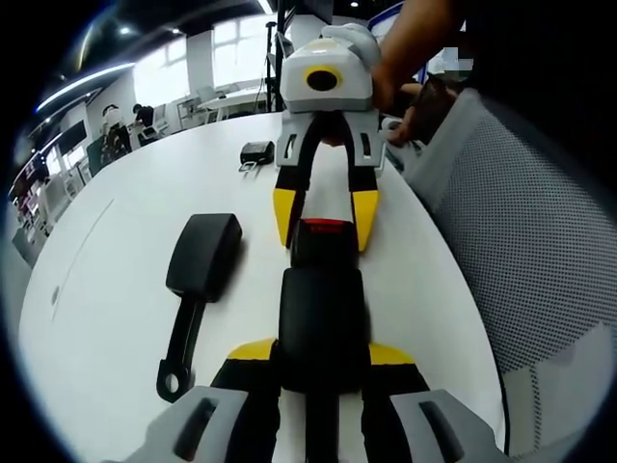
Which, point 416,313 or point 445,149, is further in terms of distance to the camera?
point 445,149

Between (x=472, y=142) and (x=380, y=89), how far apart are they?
12.7 centimetres

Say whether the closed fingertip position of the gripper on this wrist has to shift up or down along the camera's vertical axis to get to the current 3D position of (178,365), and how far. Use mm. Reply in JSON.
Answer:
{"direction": "down", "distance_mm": 22}

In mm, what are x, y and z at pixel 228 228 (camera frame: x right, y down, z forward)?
(-72, -15, 153)

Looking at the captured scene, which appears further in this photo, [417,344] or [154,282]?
[154,282]

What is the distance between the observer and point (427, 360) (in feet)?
0.366

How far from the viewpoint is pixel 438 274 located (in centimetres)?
16.0

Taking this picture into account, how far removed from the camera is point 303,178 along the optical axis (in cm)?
17.4

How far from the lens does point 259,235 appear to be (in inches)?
7.33

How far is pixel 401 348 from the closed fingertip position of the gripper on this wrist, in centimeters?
5.4

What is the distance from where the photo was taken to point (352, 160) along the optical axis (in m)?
0.165

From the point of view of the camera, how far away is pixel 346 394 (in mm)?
100

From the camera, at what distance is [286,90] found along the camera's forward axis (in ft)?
0.436

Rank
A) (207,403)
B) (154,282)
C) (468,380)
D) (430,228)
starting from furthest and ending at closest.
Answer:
1. (430,228)
2. (154,282)
3. (468,380)
4. (207,403)

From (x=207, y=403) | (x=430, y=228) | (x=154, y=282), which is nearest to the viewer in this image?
(x=207, y=403)

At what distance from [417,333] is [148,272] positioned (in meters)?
0.247

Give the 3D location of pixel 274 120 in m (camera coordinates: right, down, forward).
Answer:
(-0.125, -0.356, 0.485)

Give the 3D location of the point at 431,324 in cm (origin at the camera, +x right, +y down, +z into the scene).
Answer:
(8.5, 5.9, 12.9)

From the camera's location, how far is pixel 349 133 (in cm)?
16.7

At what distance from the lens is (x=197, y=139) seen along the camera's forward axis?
0.421 meters

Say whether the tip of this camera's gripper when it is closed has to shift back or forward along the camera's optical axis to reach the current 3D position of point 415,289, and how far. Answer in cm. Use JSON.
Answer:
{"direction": "forward", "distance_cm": 3.5}

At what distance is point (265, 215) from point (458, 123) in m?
0.268

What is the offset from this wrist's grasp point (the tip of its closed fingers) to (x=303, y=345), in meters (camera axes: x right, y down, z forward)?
(-0.011, -0.008, -0.021)

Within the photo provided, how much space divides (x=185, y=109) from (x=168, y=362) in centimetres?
469.2

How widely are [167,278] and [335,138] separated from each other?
213mm

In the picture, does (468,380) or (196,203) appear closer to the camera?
(468,380)

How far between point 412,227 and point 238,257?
0.174 metres
